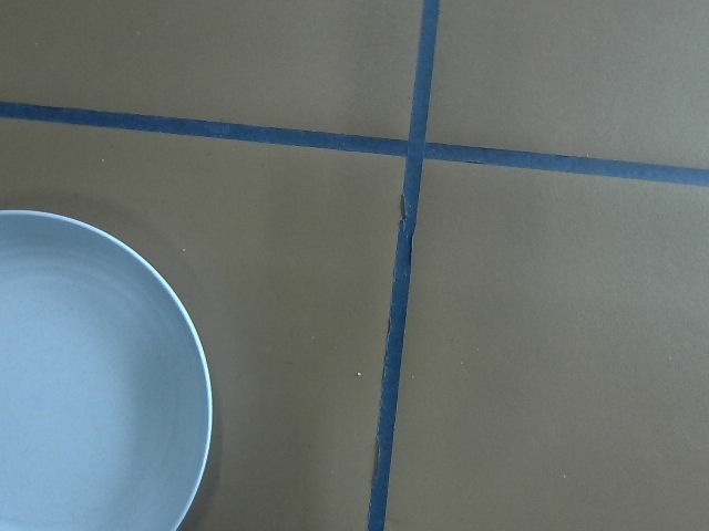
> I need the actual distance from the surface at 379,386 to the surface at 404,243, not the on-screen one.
Approx. 8.8 cm.
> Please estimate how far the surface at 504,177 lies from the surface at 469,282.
Approx. 6.7 cm.
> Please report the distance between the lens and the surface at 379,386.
Approx. 31.0 cm.
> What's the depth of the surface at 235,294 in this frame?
Approx. 31.2 cm.
